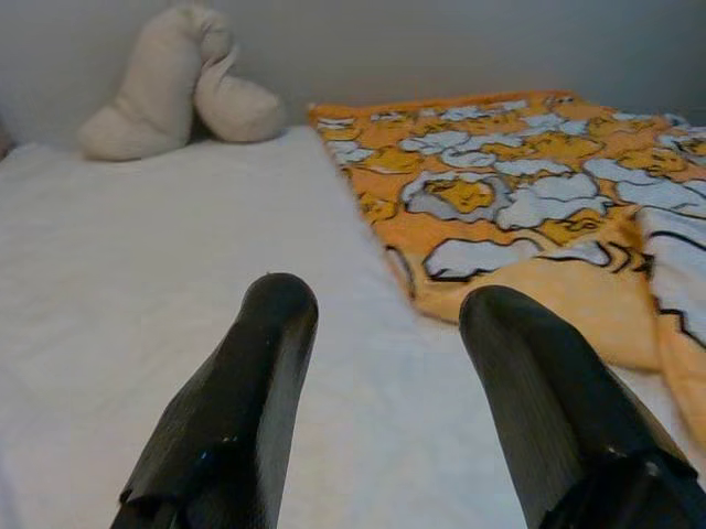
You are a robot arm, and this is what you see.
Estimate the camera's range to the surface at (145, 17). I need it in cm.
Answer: I'd estimate 103.0 centimetres.
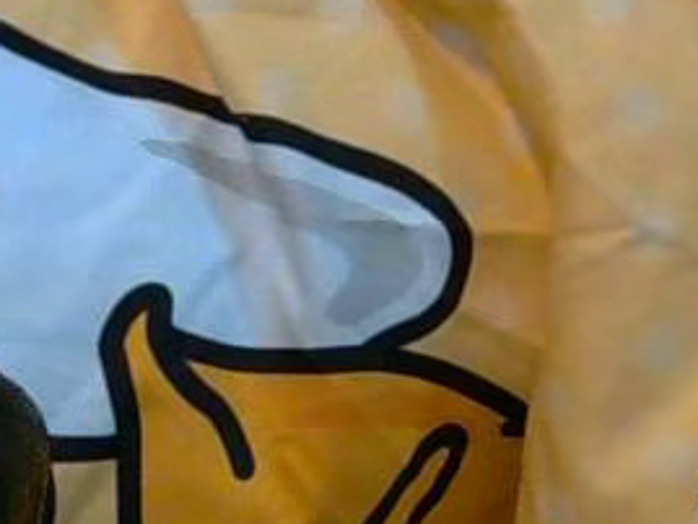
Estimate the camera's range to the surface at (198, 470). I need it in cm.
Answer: I'd estimate 24.4 centimetres.
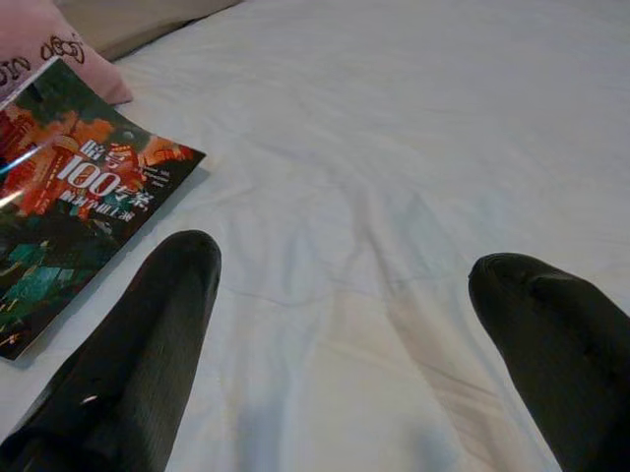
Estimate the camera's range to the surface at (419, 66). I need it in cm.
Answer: I'd estimate 50.6 centimetres.
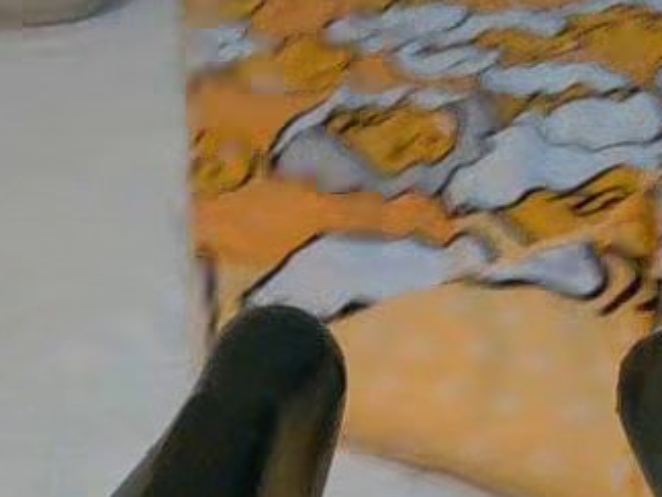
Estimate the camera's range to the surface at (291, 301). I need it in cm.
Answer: I'd estimate 43.3 centimetres.
